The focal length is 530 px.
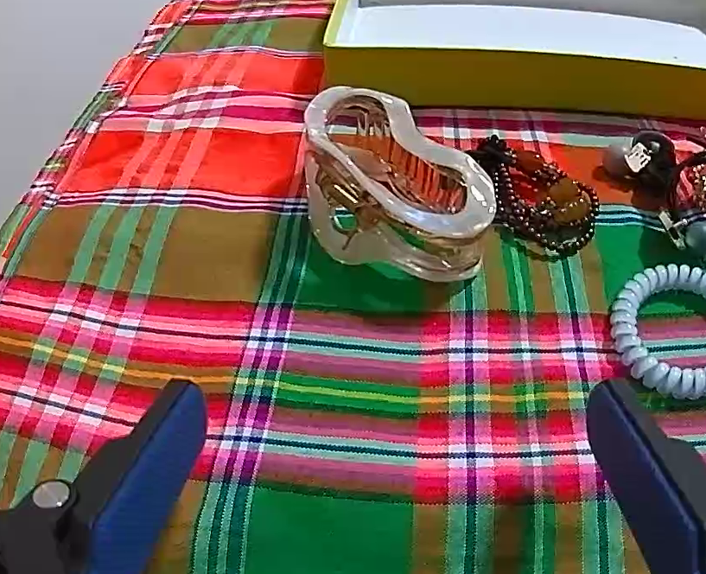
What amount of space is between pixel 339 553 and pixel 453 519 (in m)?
0.031

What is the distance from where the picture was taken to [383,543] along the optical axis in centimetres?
12.6

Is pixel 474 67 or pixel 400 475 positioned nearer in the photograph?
pixel 400 475

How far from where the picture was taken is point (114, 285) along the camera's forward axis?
0.625 feet

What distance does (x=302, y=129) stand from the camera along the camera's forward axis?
241mm

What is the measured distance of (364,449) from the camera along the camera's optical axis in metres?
0.144

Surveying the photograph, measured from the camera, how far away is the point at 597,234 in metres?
0.187

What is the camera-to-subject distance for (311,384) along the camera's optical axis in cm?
16.0

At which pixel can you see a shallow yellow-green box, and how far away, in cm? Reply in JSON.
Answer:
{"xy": [565, 79], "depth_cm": 22.4}

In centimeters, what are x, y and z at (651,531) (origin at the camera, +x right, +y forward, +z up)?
(5.1, 7.5, -4.4)

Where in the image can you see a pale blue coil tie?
(685, 386)

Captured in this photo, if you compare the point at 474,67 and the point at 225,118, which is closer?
the point at 474,67

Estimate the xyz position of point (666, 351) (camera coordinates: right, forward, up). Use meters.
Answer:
(0.103, 0.155, -0.024)

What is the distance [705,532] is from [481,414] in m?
0.090

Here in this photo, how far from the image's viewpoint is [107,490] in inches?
3.04

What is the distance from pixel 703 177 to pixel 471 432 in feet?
0.487

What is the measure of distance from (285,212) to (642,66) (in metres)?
0.180

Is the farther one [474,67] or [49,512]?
[474,67]

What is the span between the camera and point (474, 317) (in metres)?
0.171

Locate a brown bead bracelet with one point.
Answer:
[544, 197]
